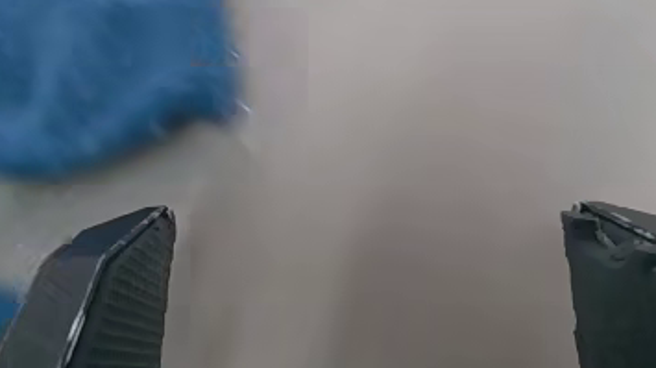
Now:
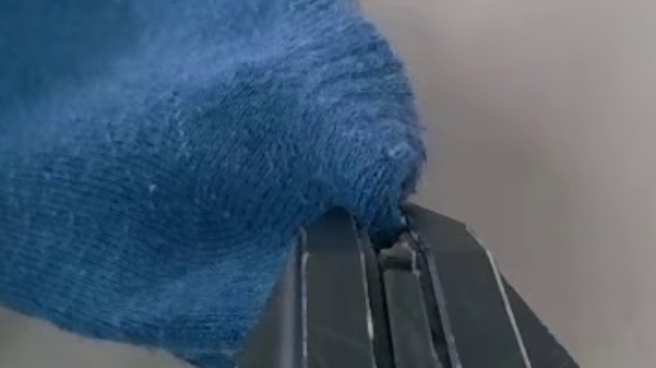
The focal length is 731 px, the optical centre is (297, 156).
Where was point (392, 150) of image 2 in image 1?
moved
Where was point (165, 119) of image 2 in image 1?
moved
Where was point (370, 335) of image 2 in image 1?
on the gripper
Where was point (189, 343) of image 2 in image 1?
on the gripper
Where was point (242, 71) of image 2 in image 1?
moved
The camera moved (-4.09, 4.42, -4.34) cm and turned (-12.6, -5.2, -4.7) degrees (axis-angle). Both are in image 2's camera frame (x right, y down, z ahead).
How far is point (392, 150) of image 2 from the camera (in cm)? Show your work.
Same point in image 1: it moved, so can't triangulate
Depth by eye ≈ 9.0 cm
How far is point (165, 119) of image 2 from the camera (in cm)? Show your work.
Same point in image 1: it moved, so can't triangulate
Depth by eye ≈ 11.0 cm
